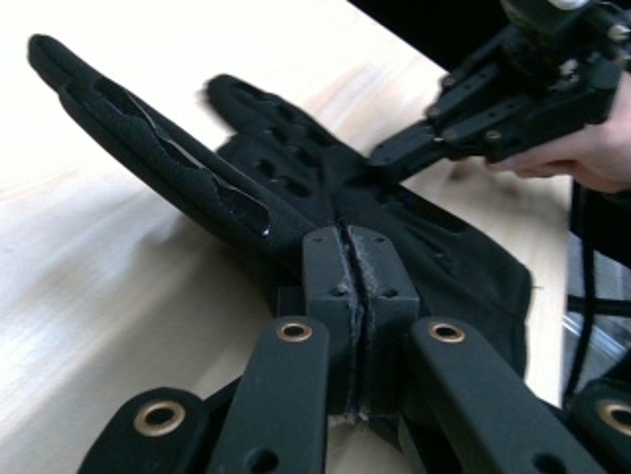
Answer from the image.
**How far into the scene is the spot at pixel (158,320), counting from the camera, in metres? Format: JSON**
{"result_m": 0.164}

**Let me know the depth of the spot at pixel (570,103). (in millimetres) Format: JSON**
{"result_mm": 217}

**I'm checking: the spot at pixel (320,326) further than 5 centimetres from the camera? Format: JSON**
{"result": true}

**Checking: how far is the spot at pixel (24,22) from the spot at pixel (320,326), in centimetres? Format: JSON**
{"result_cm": 25.5}

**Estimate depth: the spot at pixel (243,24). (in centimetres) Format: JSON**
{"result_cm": 32.7}

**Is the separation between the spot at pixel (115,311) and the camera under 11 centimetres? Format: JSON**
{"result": false}

